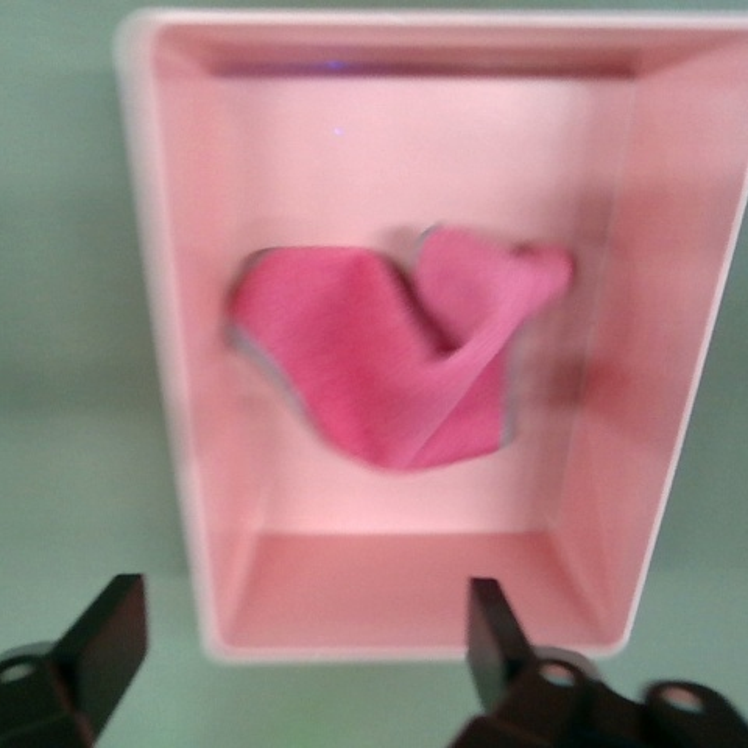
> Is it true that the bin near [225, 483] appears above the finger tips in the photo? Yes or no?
yes
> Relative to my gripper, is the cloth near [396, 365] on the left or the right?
right
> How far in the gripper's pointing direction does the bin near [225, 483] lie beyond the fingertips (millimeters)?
193 mm
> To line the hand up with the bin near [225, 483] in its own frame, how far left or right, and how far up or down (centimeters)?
left by 6.3 cm; down by 2.7 cm
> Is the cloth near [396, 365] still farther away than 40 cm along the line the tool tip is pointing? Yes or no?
no
